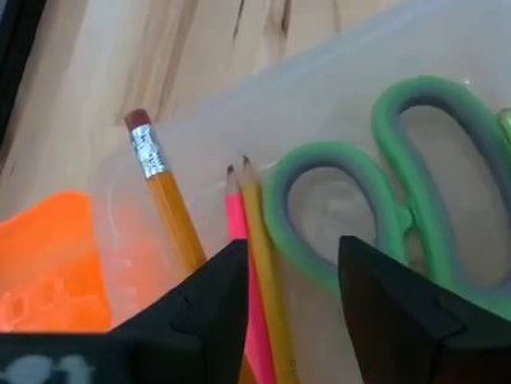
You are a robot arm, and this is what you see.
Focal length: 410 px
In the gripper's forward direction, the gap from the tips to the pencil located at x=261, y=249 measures 0.02 meters.
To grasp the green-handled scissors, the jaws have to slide right.
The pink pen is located 0.03 meters from the end effector's fingertips.
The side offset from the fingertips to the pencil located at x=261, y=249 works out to 0.01 meters to the left.
